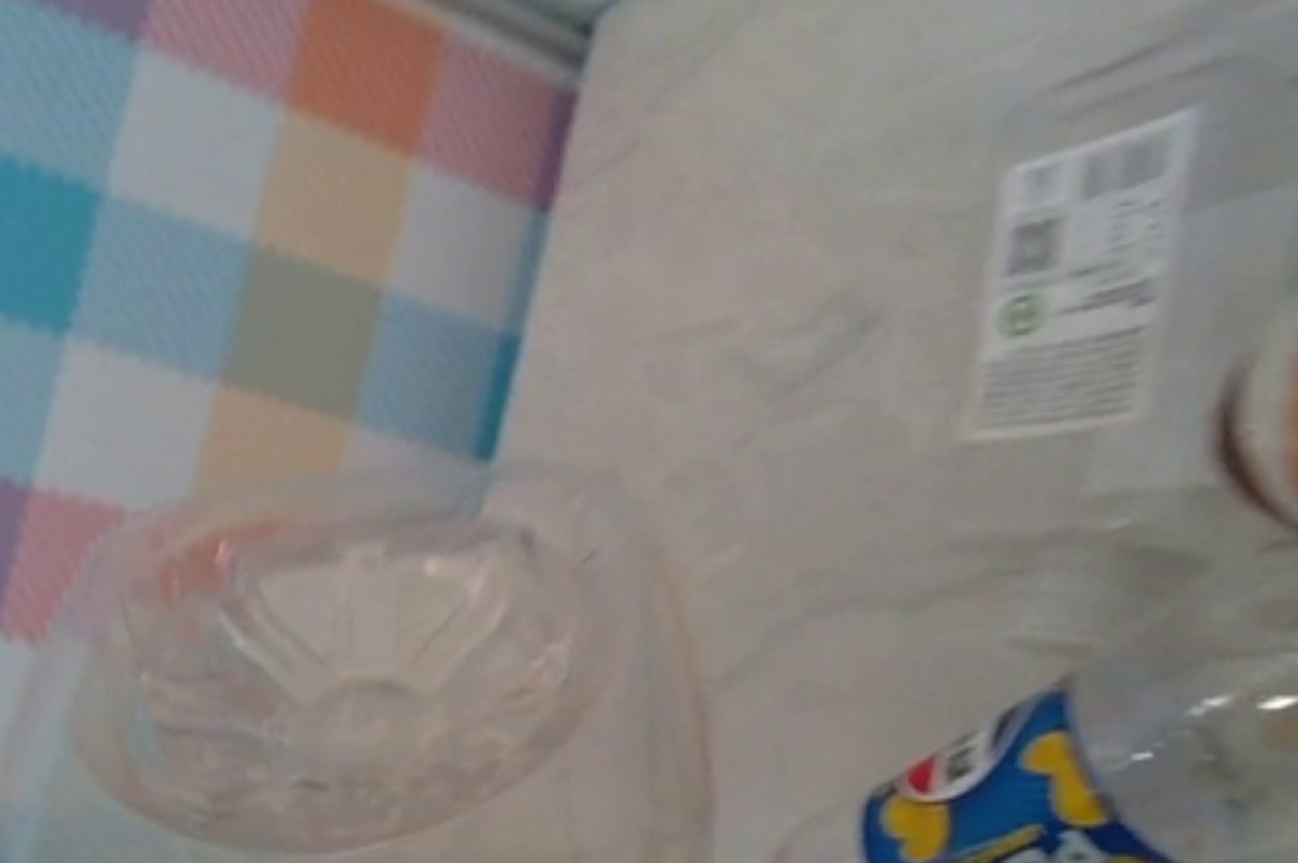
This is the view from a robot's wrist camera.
### What does the white label at pixel 1087,217 measure lengthwise?
a) 0.02 m b) 0.03 m c) 0.08 m d) 0.05 m
c

### For the blue-labelled bottle at pixel 1264,706 and the white label at pixel 1087,217, which is farther from the camera?
a) the white label b) the blue-labelled bottle
a

